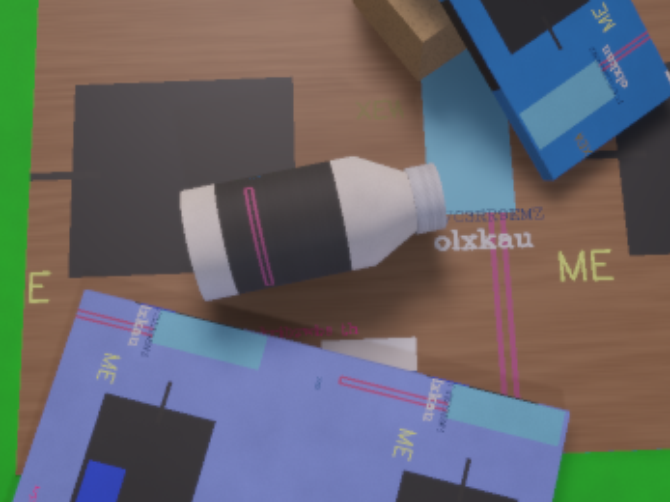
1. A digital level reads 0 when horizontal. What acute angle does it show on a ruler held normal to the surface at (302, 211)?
82 degrees.
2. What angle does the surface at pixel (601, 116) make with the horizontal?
26 degrees.
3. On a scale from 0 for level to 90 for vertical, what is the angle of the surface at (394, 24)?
89 degrees.
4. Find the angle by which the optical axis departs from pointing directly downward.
18 degrees.
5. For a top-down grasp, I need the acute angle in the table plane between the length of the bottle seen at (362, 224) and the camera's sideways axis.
12 degrees.
